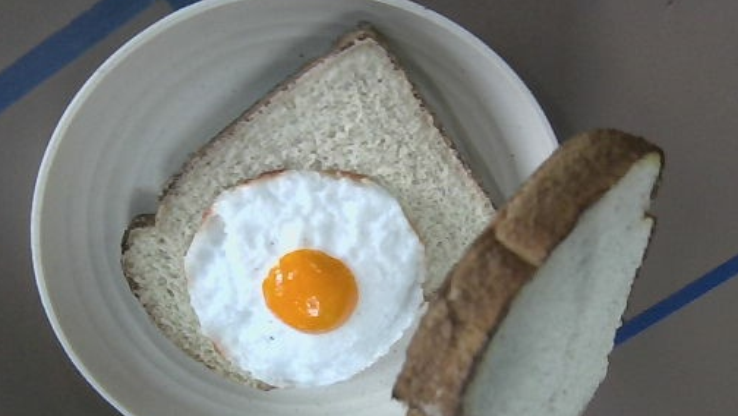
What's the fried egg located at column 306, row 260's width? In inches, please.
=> Around 3.5 in.
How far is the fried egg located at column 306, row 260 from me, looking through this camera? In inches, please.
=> Around 9.7 in.
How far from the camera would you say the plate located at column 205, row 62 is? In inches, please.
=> Around 9.0 in.
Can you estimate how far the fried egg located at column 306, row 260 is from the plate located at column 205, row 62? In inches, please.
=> Around 3.0 in.
